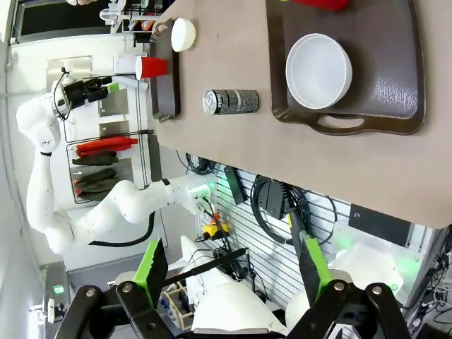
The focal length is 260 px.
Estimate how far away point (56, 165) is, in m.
3.377
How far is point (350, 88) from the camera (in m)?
0.347
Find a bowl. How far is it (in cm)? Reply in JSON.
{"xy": [184, 32], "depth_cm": 65.9}
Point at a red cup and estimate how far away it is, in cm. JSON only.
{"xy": [148, 67], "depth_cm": 84.6}
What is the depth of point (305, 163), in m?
0.463
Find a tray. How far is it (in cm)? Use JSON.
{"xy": [377, 32], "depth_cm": 28.1}
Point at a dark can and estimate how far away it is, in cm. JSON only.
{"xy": [219, 102], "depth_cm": 47.5}
